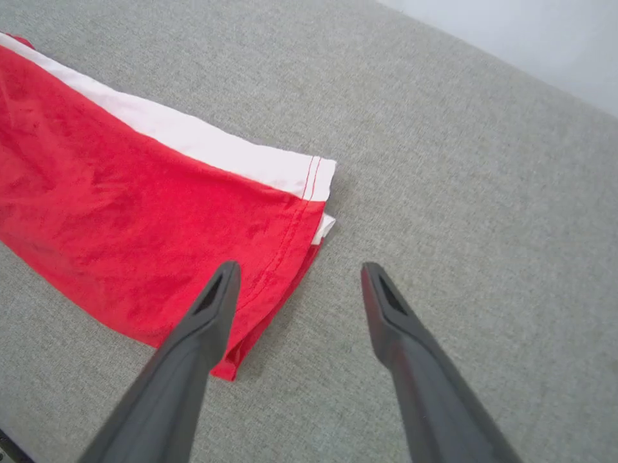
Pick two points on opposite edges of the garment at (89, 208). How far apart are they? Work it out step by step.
Real size ≈ 14.9 cm
Opposite edges: (58, 289), (133, 96)
Apparent size = sqrt((133 - 58)^2 + (289 - 96)^2) = 207 px
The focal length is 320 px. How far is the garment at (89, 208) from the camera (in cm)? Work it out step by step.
Depth = focal length * real size / apparent size = 320 * 14.9 / 207 = 23.0 cm
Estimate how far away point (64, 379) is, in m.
0.193
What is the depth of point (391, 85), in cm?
28.0
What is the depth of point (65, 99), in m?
0.236
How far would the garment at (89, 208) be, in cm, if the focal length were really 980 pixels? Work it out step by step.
Depth = focal length * real size / apparent size = 980 * 14.9 / 207 = 70.5 cm
